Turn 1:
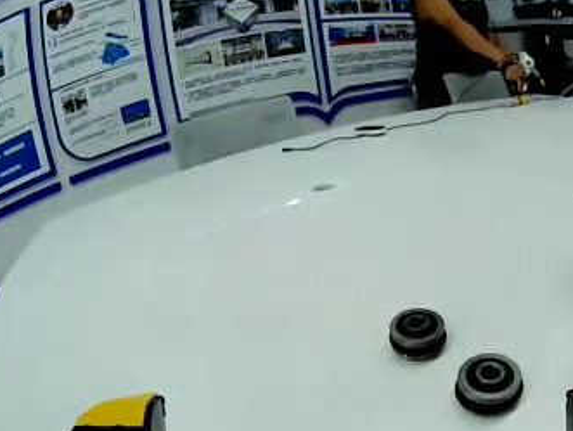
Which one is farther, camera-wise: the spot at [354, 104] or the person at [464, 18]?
spot at [354, 104]
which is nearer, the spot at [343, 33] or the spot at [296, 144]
spot at [296, 144]
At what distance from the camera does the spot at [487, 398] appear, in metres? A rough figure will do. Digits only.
0.2
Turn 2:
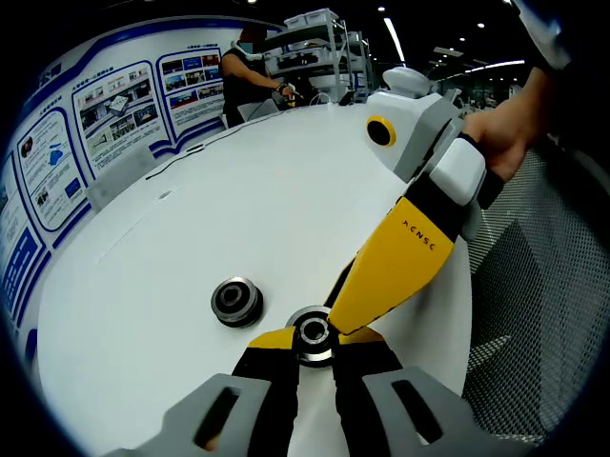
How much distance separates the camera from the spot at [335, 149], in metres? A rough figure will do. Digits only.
0.4
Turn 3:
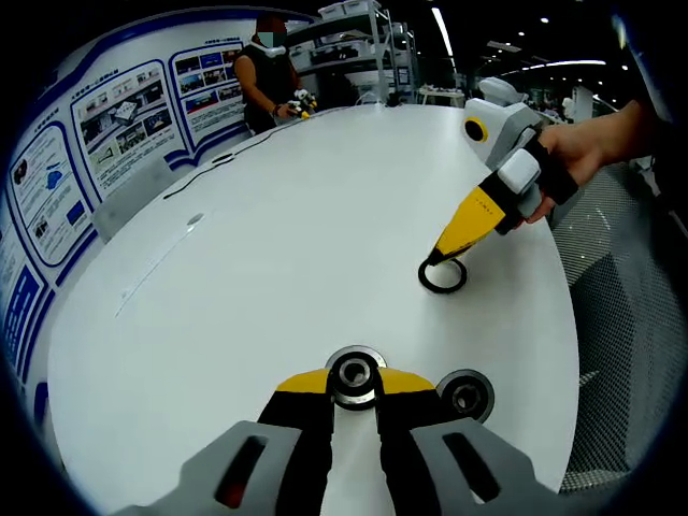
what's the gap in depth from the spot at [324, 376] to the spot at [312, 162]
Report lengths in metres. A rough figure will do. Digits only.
0.4
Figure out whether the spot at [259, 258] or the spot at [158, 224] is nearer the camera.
spot at [259, 258]
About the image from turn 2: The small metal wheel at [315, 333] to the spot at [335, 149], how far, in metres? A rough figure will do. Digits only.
0.4
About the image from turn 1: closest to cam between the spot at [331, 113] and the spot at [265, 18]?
spot at [265, 18]
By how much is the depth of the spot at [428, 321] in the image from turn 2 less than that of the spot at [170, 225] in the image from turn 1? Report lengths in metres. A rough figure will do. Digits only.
0.5
